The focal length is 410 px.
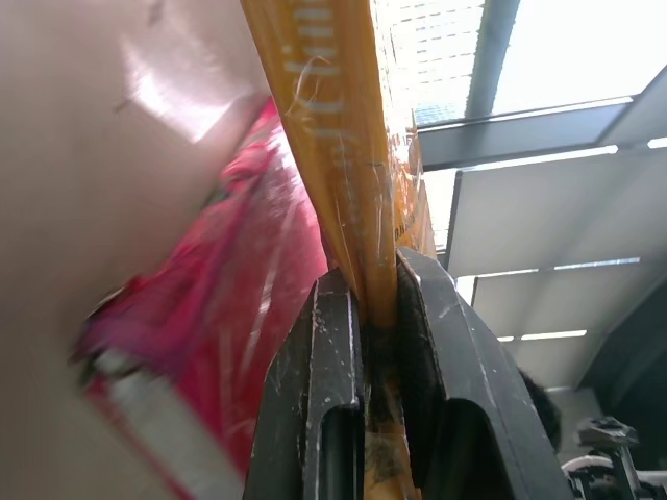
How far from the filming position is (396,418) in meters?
0.086

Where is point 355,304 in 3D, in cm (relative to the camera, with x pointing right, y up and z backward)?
(0.4, -1.0, -7.5)

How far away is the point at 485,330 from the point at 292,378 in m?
0.033

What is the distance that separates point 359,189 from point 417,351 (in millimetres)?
29

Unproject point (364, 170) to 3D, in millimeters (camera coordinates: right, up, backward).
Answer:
(5, 14, -70)

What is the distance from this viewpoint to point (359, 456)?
6.5 centimetres

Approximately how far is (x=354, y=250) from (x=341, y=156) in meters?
0.017

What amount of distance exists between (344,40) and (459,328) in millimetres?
50

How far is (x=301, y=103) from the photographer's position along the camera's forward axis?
2.66 inches

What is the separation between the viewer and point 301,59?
2.55 inches

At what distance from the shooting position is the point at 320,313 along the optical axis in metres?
0.072

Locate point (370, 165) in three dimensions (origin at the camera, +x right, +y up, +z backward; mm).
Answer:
(6, 15, -70)

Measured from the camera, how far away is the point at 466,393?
59 millimetres

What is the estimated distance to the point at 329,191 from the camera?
0.238 ft

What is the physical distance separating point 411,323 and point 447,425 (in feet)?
0.058

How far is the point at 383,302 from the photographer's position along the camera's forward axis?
0.079 meters

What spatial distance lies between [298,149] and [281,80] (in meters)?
0.011

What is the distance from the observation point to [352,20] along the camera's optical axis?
62 mm
